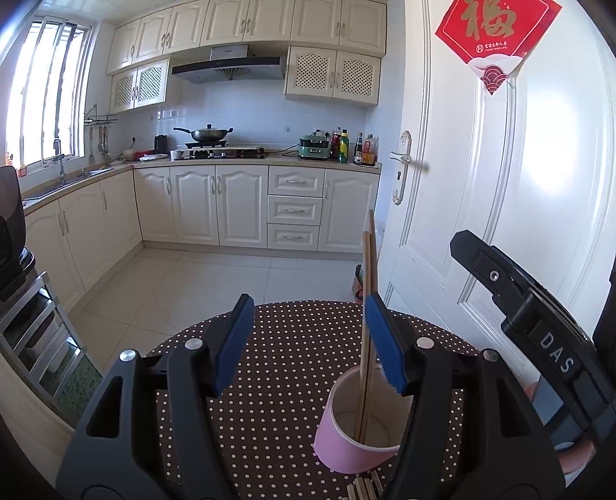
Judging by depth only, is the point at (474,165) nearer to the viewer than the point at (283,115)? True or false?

True.

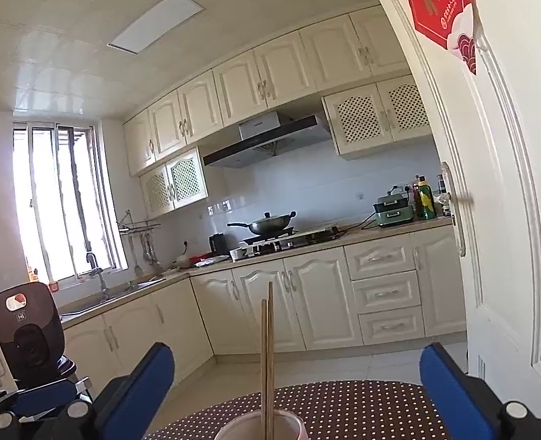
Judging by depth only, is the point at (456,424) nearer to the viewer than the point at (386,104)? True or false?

True.

